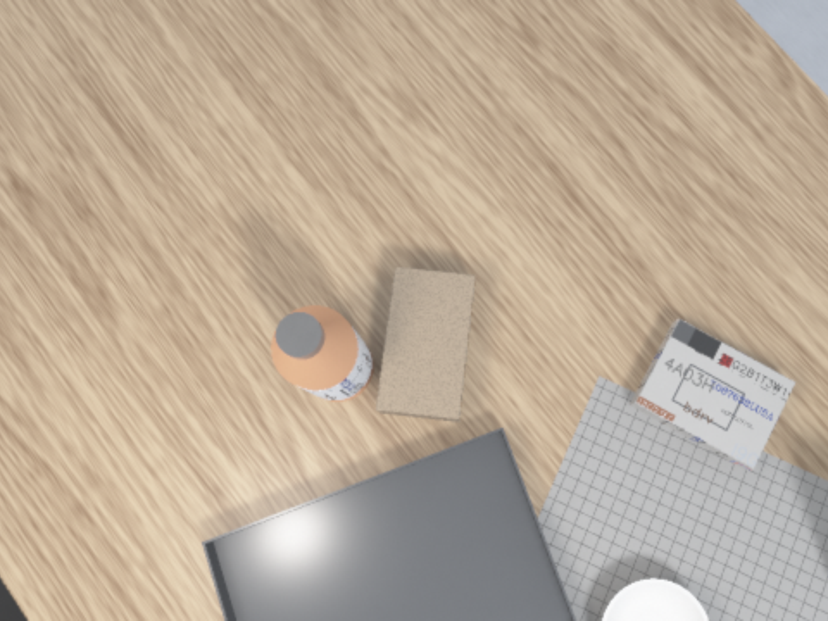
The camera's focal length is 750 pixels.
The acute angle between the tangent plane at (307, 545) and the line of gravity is 90°.
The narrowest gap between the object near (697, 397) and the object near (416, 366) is 0.143 meters.
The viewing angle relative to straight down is 12°.
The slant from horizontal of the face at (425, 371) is 0°.
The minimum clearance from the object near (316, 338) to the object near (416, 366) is 0.011 meters.
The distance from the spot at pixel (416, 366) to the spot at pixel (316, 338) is 0.134 meters.
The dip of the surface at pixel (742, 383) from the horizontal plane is 0°.
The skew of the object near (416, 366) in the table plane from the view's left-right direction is 83°.
